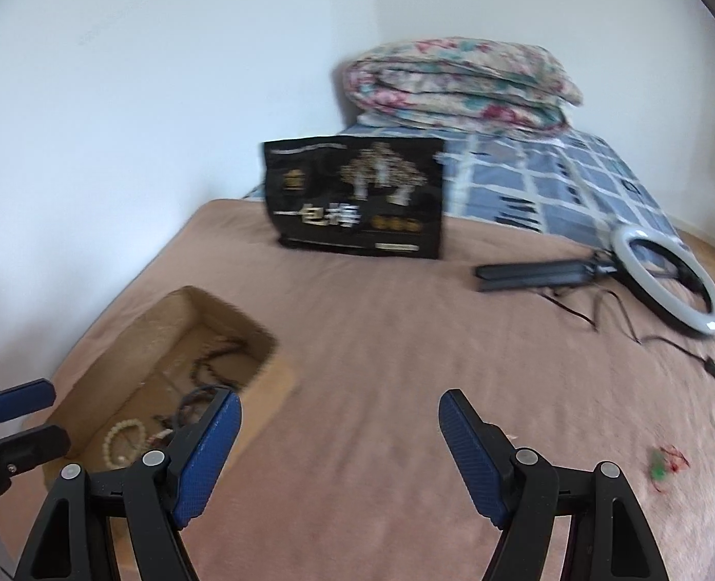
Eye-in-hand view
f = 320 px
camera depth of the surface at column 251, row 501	197 millimetres.
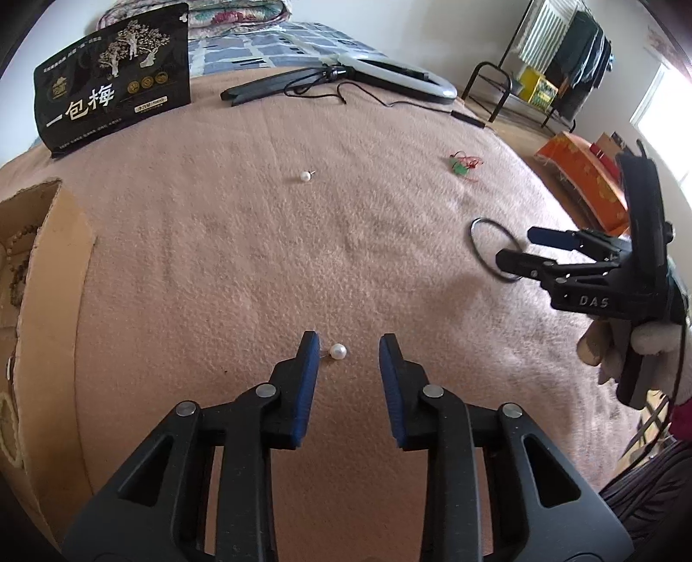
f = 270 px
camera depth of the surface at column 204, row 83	284 millimetres.
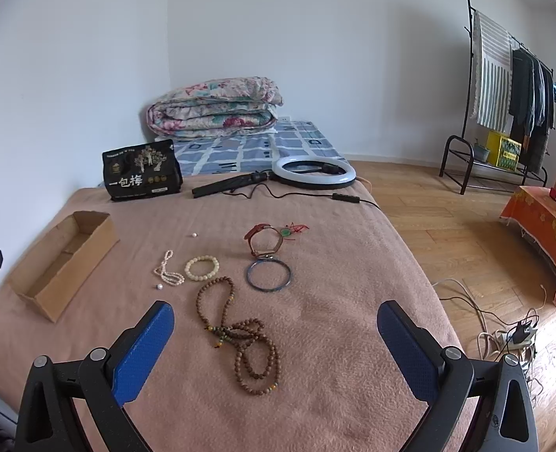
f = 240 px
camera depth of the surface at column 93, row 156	755 millimetres.
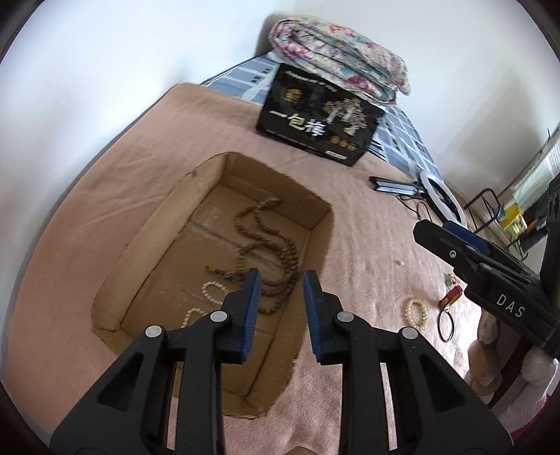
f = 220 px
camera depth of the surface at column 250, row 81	612 millimetres.
